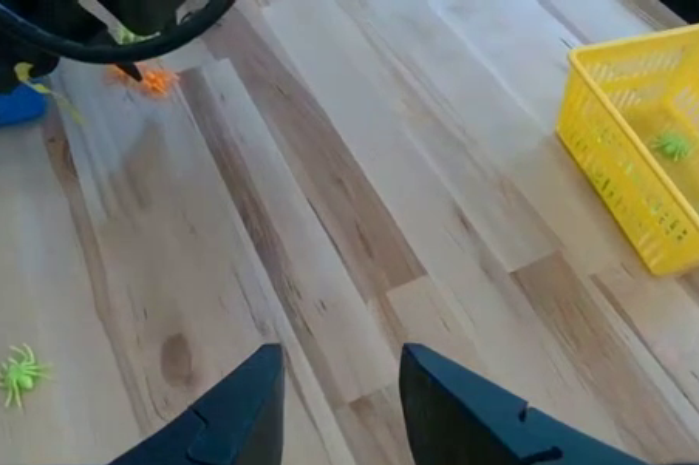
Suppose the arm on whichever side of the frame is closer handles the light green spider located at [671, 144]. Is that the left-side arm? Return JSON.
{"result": "no"}
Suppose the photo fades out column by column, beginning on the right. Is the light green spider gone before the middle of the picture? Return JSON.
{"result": "yes"}
